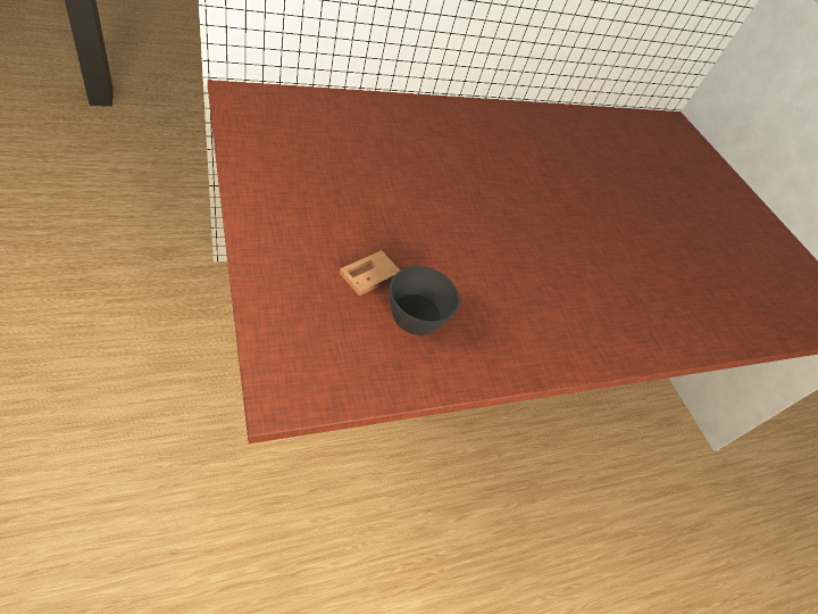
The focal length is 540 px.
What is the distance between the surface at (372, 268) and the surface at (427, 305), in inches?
5.8
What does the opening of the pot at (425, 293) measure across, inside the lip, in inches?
5.4
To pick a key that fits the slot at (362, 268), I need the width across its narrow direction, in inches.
0.9
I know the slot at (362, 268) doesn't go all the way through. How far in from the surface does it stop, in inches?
0.5
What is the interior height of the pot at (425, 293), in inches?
2.6
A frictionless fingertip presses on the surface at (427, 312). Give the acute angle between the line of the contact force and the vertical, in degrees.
0
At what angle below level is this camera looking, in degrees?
49
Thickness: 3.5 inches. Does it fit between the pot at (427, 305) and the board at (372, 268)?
No.
